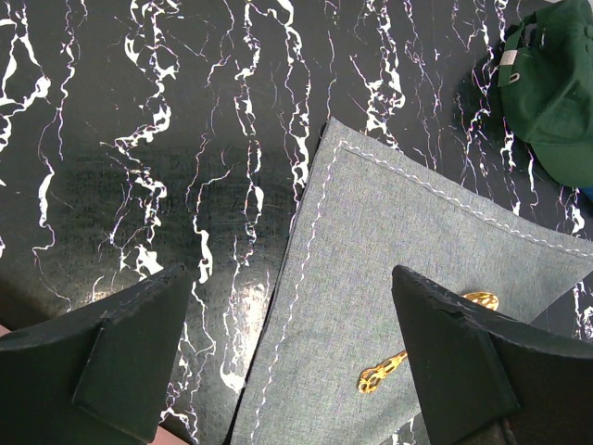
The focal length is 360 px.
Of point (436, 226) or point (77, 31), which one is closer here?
point (77, 31)

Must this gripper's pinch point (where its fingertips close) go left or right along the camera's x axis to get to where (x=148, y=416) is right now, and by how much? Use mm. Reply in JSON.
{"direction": "left", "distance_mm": 43}

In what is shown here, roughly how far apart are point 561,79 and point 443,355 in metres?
0.514

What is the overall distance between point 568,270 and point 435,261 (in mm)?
239

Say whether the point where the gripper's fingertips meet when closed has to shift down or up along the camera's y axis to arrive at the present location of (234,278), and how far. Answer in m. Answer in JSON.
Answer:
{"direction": "down", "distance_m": 0.035}

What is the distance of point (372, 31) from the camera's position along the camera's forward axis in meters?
0.457

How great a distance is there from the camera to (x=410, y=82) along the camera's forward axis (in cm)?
46.8

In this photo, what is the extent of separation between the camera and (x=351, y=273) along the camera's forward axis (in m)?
0.412

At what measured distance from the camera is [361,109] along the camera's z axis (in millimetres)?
440

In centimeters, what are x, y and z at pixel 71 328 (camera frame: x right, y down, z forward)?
(-5.0, 2.3, 7.8)

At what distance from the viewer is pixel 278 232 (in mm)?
390

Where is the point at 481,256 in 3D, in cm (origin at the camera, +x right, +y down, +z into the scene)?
(24.3, 4.0, 47.5)

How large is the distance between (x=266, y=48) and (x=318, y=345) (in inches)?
13.19

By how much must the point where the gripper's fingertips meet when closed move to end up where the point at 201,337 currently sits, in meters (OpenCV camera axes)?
(-0.093, 0.091, 0.204)

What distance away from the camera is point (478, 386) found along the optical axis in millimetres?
80

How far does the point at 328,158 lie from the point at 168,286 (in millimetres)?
320

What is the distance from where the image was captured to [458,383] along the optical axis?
88mm

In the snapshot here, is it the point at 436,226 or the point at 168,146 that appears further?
the point at 436,226

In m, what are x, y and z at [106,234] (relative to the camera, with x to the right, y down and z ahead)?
(-0.179, 0.008, 0.336)

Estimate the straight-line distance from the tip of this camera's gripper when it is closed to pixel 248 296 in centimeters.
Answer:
23.5

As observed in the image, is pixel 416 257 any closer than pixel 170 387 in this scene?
No

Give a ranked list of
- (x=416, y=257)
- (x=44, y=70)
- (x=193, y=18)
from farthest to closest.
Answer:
1. (x=416, y=257)
2. (x=193, y=18)
3. (x=44, y=70)

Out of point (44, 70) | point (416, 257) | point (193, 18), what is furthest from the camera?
point (416, 257)

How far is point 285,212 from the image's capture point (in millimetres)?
394

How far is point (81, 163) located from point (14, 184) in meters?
0.056

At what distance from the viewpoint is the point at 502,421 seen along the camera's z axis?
0.071 m
